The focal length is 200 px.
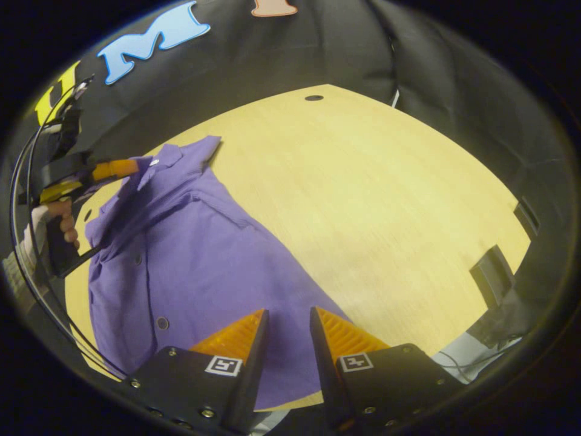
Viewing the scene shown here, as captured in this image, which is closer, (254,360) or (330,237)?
(254,360)

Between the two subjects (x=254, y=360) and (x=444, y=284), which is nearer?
(x=254, y=360)

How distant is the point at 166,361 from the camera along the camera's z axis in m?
0.051

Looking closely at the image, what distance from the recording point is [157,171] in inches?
12.35

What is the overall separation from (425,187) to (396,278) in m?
0.155

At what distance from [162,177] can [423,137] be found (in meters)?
0.512

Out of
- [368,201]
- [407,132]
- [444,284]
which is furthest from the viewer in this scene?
[407,132]

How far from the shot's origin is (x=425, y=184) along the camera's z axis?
0.225 metres

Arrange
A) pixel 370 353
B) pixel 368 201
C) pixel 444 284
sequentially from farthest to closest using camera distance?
pixel 368 201 → pixel 444 284 → pixel 370 353

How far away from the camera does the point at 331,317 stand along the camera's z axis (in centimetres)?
11.7

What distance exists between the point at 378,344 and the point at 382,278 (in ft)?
0.273

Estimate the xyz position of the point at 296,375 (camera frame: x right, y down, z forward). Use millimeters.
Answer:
(7, 133, 104)

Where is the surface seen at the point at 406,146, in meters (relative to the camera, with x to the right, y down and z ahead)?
(0.206, -0.149, 0.292)

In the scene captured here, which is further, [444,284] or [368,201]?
[368,201]

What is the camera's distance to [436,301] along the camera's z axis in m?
0.128

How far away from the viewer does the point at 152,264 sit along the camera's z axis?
191 mm

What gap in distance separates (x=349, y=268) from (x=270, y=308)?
78 mm

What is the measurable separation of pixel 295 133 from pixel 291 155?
9.2cm

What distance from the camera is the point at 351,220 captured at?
20.0 centimetres

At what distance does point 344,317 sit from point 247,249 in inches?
4.32

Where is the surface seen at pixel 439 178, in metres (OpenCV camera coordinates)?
(0.220, -0.073, 0.232)

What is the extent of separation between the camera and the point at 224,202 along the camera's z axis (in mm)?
218

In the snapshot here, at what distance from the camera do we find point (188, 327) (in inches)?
5.48
